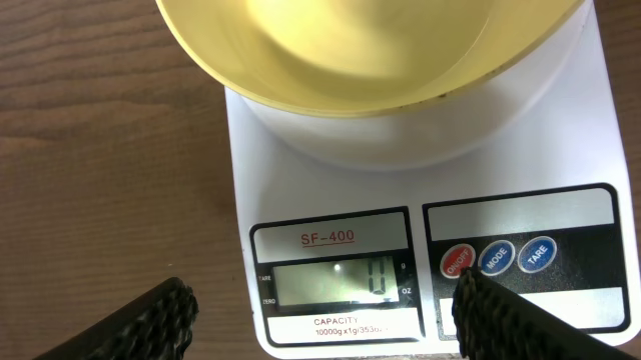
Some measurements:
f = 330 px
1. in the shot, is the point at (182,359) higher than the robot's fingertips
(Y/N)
N
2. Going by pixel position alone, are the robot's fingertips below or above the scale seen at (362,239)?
below
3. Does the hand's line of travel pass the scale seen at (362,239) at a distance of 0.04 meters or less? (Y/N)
Y
